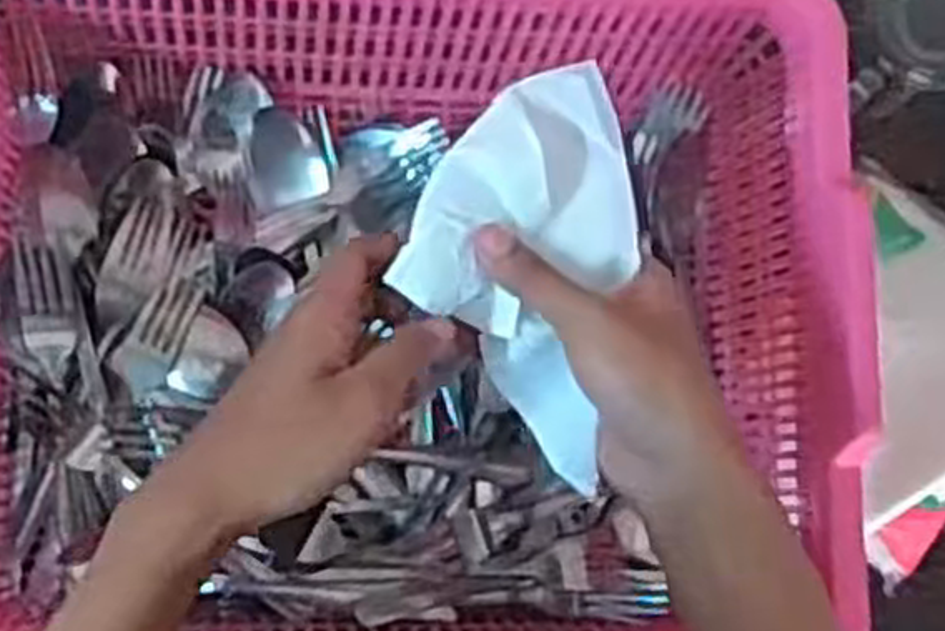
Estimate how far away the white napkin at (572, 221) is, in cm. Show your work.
Edge pixels: (597, 67), (531, 438)
True span ≈ 14.0 cm
Span in the image = √((597 - 531)² + (438 - 67)²) = 377 px
Focal length ≈ 1270 px
Distance = focal length · true span / span in the image = 1270 · 14.0 / 377 = 47.2 cm
